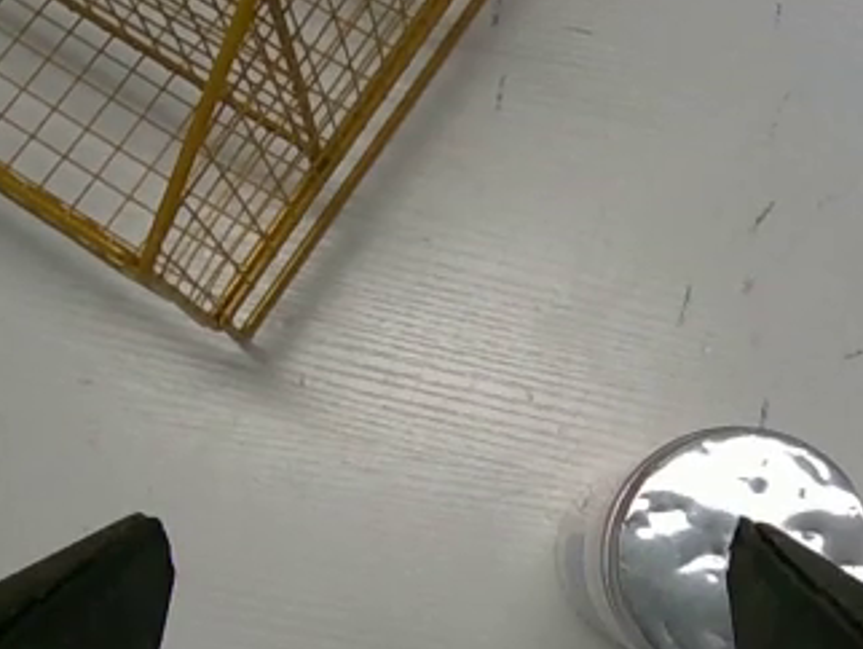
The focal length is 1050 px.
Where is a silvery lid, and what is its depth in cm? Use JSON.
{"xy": [700, 481], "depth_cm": 22.6}
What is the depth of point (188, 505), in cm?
37.2
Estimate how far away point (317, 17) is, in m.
0.392
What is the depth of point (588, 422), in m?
0.376
